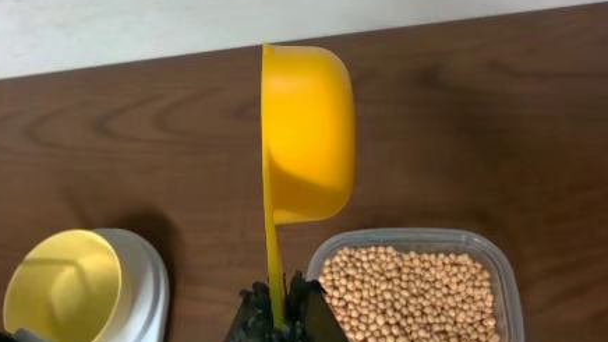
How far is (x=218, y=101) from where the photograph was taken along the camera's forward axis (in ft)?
1.875

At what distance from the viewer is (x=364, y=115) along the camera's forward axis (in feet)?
1.728

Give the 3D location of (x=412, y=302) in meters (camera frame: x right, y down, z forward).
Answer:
(0.088, 0.107, 0.380)

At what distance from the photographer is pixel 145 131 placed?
0.568m

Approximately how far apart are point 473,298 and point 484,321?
0.020 meters

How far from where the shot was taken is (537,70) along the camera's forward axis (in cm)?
51.7

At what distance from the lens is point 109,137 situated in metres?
0.573

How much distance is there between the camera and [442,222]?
457mm

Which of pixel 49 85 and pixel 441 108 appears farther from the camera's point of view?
pixel 49 85

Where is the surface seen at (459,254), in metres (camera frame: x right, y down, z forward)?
(0.130, 0.070, 0.393)

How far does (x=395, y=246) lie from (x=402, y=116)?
17.9cm

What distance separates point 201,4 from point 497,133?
1.211ft

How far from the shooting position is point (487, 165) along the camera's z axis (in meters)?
0.476

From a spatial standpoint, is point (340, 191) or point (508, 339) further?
point (508, 339)

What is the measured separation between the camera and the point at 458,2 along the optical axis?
542 mm

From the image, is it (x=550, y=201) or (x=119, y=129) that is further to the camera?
(x=119, y=129)

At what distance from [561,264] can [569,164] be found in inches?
4.09

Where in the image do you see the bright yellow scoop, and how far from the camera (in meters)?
(310, 124), 0.110 meters
